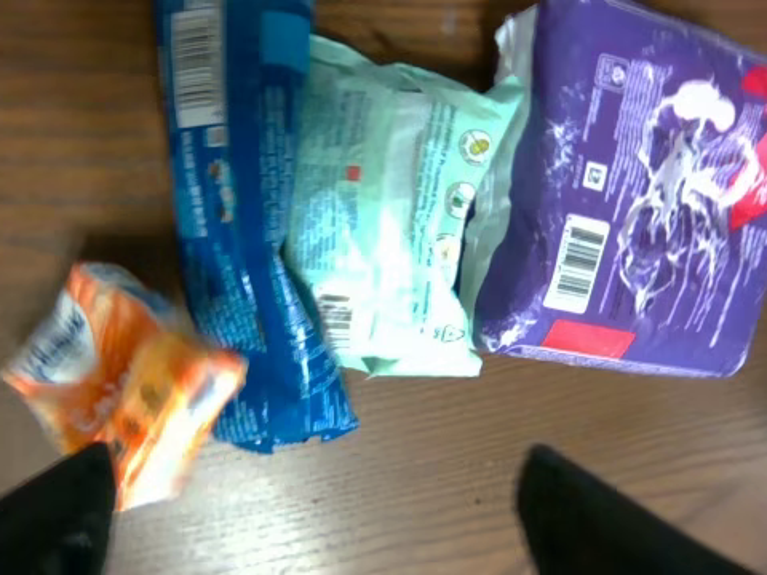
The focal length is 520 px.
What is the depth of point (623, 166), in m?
0.172
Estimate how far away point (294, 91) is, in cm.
16.8
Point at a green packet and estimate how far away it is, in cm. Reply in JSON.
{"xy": [400, 130], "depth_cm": 17.7}
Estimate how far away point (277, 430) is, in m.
0.200
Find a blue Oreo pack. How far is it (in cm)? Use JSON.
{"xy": [234, 42], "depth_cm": 16.1}
